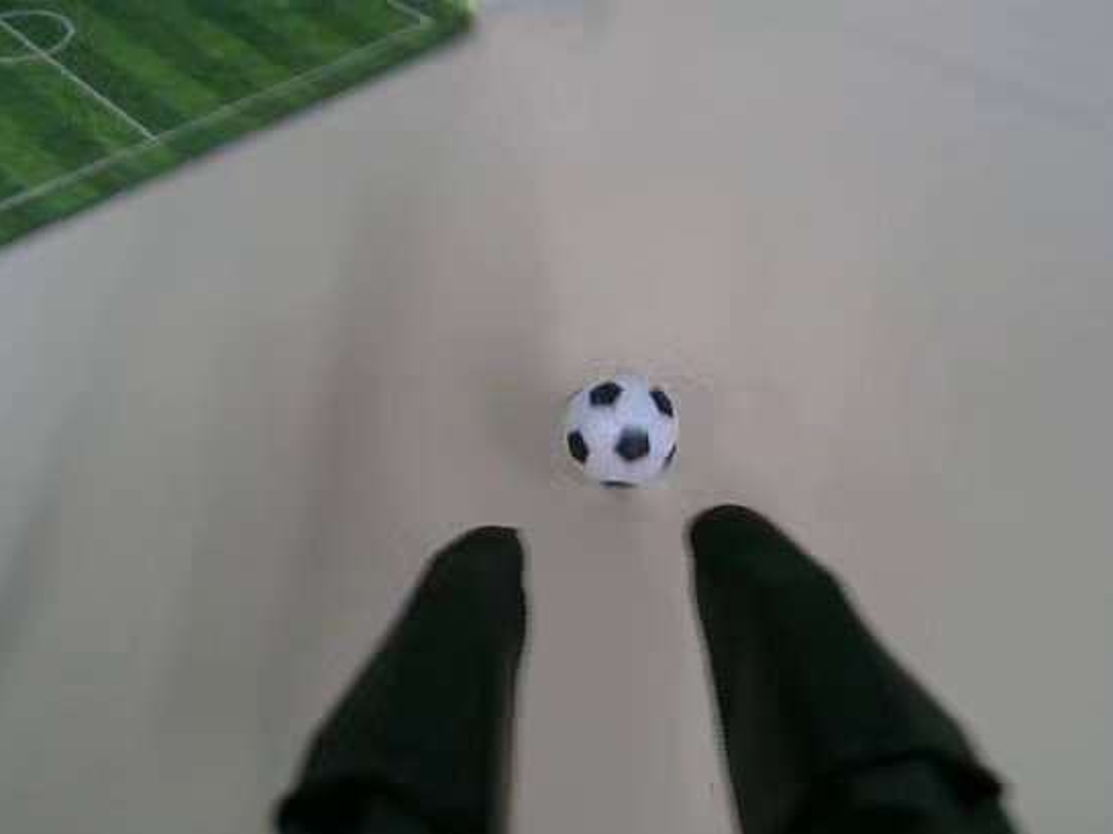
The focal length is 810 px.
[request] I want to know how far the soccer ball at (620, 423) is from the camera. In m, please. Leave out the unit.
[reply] 0.179
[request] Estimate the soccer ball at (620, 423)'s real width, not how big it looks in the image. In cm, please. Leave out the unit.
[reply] 2.5
